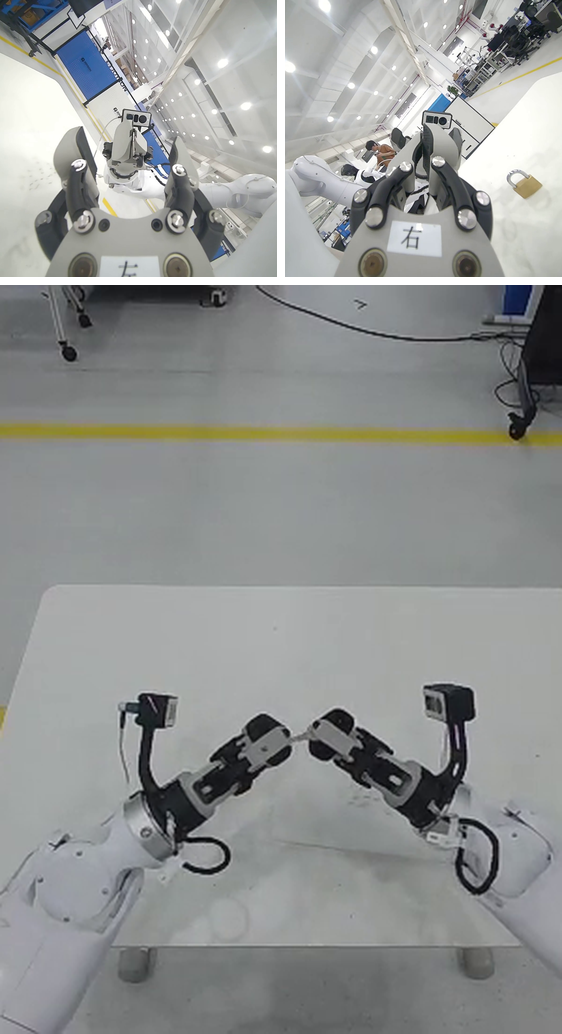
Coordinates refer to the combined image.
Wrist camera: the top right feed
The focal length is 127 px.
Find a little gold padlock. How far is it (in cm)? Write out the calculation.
Pixel: (525, 184)
Edge pixels: (515, 191), (529, 174)
Size in pixels = sqrt((529 - 515)**2 + (191 - 174)**2) = 22 px
True size ~ 4.2 cm
Distance = focal length * true size / size in pixels = 127 * 4.2 / 22 = 24.2 cm
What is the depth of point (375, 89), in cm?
550.2
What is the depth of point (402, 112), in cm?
699.1
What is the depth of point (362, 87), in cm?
484.6
